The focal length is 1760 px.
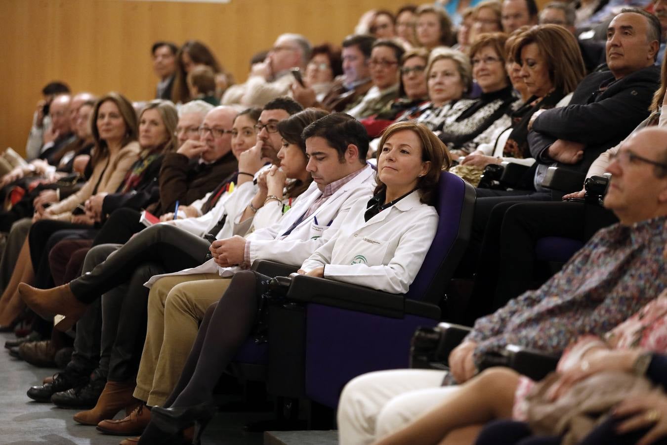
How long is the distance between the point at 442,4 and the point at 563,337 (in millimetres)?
11531

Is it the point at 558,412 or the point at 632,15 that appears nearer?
the point at 558,412

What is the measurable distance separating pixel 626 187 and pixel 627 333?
0.37 metres

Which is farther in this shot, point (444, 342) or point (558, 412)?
point (444, 342)

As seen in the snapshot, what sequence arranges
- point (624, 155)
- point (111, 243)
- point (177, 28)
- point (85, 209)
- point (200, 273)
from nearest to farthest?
1. point (624, 155)
2. point (200, 273)
3. point (111, 243)
4. point (85, 209)
5. point (177, 28)

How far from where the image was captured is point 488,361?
352 cm

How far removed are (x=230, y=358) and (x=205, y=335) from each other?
0.53 feet

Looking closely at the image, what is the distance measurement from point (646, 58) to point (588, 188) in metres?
1.29

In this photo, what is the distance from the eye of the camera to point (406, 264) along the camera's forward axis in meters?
4.95

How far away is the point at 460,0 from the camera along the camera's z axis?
14.6m

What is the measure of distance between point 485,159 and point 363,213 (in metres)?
1.32

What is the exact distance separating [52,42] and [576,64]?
391 inches

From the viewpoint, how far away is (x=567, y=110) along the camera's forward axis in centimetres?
626

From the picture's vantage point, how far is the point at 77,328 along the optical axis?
23.1 feet

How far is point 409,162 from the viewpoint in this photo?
211 inches

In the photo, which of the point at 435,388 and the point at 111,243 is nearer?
the point at 435,388

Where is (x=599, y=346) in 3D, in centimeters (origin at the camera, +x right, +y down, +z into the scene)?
(51, 24, 337)

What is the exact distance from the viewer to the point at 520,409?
309 centimetres

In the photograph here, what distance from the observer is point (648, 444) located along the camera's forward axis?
2721 millimetres

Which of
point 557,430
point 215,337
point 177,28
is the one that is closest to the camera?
point 557,430

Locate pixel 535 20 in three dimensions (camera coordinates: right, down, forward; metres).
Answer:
(1.18, -1.18, 10.27)

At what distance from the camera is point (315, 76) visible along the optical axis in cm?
1294

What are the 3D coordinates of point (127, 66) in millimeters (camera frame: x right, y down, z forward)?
(-1943, -1468, 16578)
